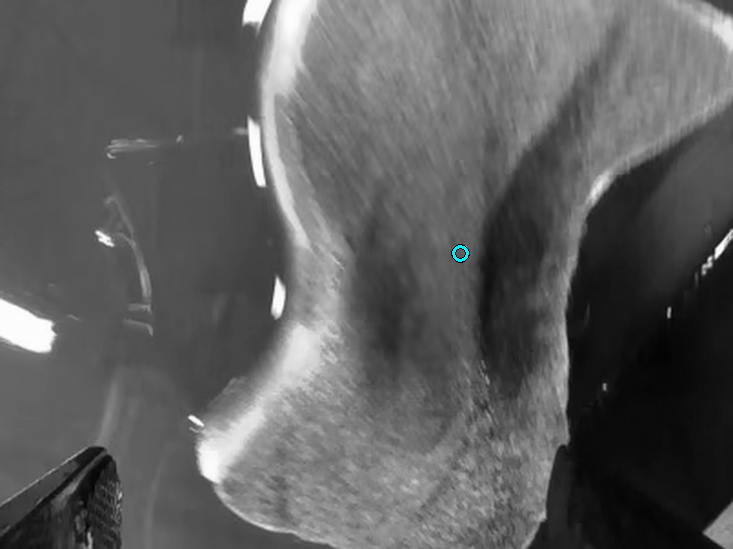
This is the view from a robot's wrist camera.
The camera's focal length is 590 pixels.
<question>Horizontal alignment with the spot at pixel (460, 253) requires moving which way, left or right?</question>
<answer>right</answer>
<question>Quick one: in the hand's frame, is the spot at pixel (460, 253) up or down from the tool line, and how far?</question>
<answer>3.3 cm up</answer>
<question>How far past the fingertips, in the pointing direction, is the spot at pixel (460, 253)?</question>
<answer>~1.6 cm</answer>
